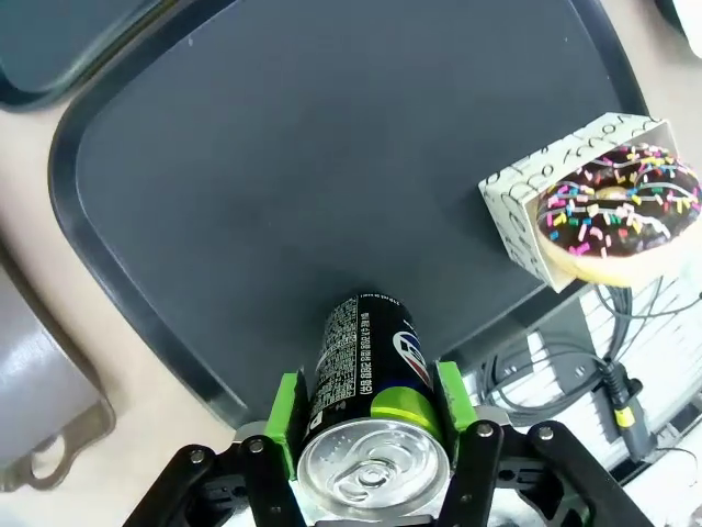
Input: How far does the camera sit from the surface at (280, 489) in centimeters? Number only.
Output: 8.3
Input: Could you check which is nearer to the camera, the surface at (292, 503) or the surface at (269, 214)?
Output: surface at (292, 503)
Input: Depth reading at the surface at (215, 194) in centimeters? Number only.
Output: 20.2
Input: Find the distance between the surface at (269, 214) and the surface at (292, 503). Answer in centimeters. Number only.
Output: 15.6
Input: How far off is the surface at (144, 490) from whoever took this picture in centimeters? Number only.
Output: 27.6
